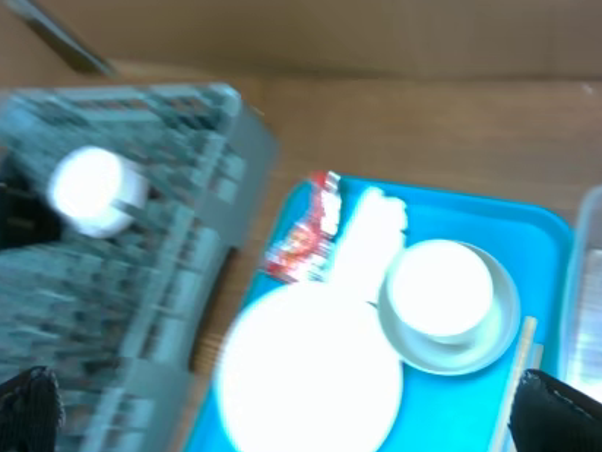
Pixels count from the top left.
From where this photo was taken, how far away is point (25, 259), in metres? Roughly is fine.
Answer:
About 0.69 metres
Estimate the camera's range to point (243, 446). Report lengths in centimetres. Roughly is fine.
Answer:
About 46 centimetres
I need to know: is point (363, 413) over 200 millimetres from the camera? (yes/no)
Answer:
Yes
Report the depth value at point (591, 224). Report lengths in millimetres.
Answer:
About 370 millimetres
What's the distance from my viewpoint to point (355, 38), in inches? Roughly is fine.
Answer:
About 22 inches
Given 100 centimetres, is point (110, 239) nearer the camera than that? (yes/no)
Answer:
Yes
